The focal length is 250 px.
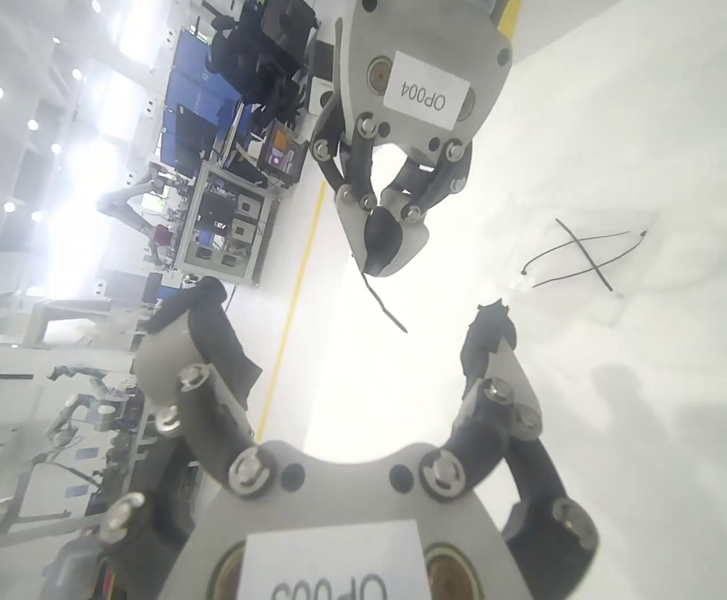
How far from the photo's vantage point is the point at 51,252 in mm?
4020

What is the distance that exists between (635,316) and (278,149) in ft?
10.703

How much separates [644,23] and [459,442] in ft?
1.514

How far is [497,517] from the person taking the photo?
27.0 centimetres

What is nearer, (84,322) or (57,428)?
(57,428)

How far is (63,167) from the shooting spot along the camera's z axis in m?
3.890

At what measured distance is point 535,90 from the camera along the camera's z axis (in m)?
0.333

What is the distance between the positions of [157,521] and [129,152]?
5875 mm

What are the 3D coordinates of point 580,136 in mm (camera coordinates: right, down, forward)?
(258, -181, 283)

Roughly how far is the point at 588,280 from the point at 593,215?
0.069m

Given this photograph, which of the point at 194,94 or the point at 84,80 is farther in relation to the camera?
the point at 84,80

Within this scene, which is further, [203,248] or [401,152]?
[203,248]

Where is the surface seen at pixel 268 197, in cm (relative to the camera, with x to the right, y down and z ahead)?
(-101.9, -127.0, 319.7)

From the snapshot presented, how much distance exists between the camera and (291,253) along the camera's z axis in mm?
2632

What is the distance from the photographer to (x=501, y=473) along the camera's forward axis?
27.5 cm

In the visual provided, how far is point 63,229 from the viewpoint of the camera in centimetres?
403.4

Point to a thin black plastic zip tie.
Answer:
(395, 320)

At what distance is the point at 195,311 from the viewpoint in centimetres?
9.0
